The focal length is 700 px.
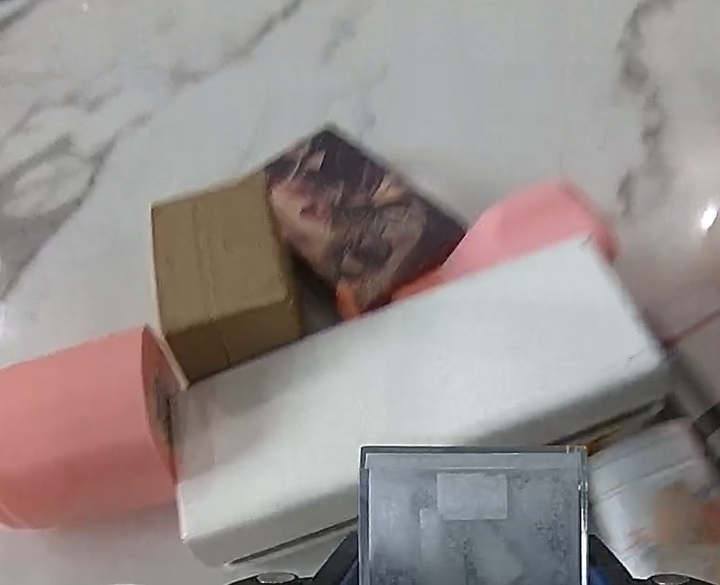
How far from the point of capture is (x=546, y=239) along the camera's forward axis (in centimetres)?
24.1

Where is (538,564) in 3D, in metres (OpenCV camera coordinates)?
(0.032, 0.050, 0.119)

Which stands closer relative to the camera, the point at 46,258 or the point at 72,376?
the point at 72,376

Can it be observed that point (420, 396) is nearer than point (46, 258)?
Yes

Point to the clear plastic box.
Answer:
(474, 561)

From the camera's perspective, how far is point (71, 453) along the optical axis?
0.199m

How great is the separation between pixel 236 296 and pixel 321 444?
0.175ft

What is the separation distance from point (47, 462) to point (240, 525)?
6.6 cm

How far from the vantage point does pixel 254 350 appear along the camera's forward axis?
0.752ft

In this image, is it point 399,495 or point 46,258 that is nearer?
point 399,495

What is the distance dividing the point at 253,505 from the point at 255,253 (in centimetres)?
8.0

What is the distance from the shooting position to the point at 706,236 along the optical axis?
0.976 feet

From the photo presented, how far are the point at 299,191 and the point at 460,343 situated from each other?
114 millimetres

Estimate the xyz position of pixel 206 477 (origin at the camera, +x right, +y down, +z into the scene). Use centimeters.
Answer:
(-4.9, 5.6, 20.8)

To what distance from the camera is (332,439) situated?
0.203 metres

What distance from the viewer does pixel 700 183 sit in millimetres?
318

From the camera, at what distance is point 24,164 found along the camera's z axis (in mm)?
355

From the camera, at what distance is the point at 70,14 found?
1.472 feet
